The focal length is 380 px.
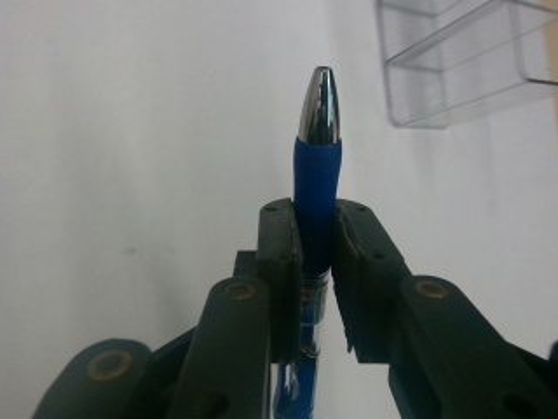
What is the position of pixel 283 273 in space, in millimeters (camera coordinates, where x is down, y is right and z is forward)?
(12, 1, 74)

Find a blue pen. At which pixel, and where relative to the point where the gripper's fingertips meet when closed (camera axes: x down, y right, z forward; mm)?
(316, 164), offset (-17, 0, -25)

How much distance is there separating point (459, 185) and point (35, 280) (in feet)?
0.86

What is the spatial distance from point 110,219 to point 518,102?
0.738ft

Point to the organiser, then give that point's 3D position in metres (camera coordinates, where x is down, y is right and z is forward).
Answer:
(501, 56), at (-0.074, 0.108, 0.183)

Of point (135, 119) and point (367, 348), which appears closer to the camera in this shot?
point (367, 348)

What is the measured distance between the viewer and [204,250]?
7.30 inches

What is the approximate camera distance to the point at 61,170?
0.16 m

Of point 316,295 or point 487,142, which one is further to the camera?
point 487,142

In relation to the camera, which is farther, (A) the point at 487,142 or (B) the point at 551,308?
(B) the point at 551,308

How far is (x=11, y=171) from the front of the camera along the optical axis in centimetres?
15.1

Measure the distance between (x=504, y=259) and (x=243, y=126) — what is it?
0.756 feet

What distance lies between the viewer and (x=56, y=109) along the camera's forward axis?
0.525 feet

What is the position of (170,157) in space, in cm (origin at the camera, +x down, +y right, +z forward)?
(-2.5, -5.2, 18.1)

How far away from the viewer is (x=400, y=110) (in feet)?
0.82

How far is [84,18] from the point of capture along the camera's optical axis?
16.8 centimetres

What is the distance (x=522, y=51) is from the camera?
0.17 metres

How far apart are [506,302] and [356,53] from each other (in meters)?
0.22

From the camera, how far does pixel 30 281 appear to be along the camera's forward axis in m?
0.15
